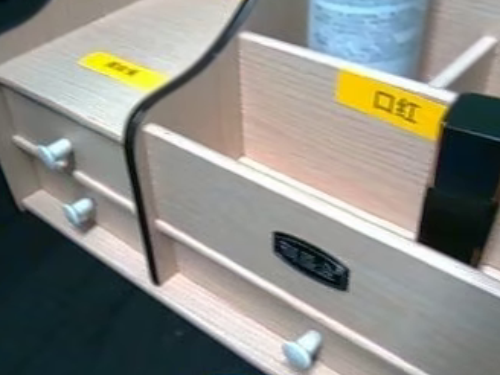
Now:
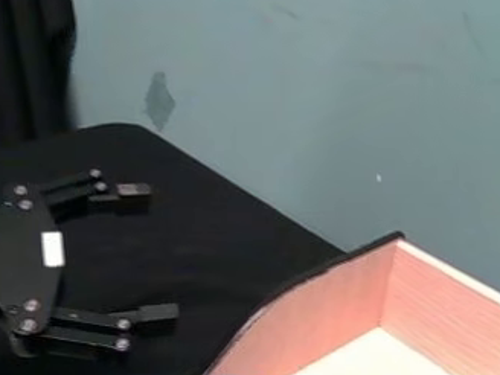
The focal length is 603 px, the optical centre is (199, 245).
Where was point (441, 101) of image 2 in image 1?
out of view
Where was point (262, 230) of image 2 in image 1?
out of view
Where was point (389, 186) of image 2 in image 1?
out of view
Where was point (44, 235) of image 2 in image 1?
out of view
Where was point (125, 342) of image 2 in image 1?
out of view
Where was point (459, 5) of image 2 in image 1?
out of view
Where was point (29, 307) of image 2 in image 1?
out of view
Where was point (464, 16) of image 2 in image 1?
out of view
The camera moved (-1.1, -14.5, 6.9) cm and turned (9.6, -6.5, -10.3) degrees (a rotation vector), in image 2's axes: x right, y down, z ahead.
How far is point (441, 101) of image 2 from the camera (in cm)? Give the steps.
Same point in image 1: out of view, so can't triangulate
Depth by eye ≈ 40.8 cm
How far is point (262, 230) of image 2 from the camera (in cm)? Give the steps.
Same point in image 1: out of view, so can't triangulate
Depth by eye ≈ 56.7 cm
